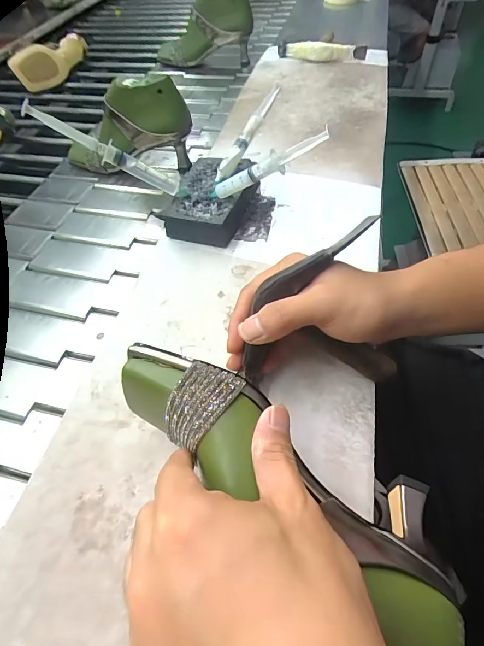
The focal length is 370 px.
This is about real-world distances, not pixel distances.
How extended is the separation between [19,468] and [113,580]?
16.2 cm

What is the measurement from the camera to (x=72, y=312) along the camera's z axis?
1.478 feet

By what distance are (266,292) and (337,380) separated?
11.0cm

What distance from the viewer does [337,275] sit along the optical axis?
0.262m

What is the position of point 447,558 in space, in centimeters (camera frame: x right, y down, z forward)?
(24.3, 27.8, 43.5)

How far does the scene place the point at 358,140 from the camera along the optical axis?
53.7cm

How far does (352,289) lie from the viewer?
0.837 feet

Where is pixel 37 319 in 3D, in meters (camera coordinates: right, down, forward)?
(-0.248, -0.004, 0.447)

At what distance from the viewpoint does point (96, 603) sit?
23.2 cm

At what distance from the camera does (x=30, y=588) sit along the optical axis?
0.236 metres

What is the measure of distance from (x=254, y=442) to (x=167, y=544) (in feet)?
0.238

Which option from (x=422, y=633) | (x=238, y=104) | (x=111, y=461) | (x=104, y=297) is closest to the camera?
(x=422, y=633)

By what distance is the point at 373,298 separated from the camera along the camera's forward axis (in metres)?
0.256

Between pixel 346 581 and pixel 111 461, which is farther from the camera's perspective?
pixel 111 461

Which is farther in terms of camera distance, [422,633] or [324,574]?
[422,633]

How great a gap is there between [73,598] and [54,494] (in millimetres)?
69

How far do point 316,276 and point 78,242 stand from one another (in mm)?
397

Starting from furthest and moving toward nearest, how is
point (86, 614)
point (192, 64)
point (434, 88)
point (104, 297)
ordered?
point (434, 88) → point (192, 64) → point (104, 297) → point (86, 614)

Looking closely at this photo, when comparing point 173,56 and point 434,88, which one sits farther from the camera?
point 434,88

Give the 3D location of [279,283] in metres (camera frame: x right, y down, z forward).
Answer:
(0.027, -0.028, 0.266)

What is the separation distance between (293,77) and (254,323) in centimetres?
62.8

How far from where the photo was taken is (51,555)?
24.7cm

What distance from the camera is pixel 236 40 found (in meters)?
0.861
